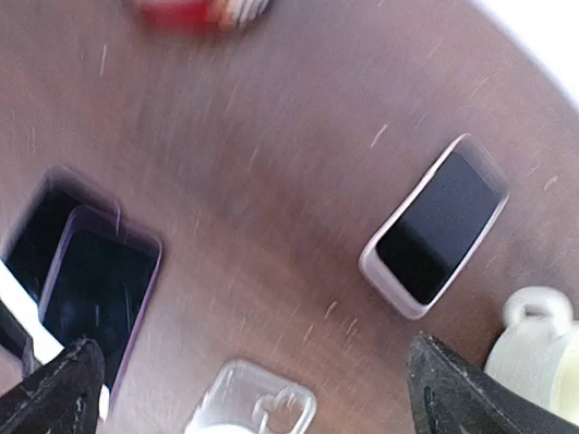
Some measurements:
If this photo were rotated 180 degrees, which would then sit nearer the top edge, the mug located at (541,358) or the dark phone located at (424,245)?
A) the mug
B) the dark phone
Answer: A)
To avoid crossing, the arm entering from the image's left edge should take which object, the dark phone located at (424,245) or the mug located at (541,358)?
A) the dark phone
B) the mug
Answer: A)
If the mug located at (541,358) were exchanged with the dark phone located at (424,245), would the mug located at (541,358) have to travel rightward in the camera's view?
A) yes
B) no
Answer: B)
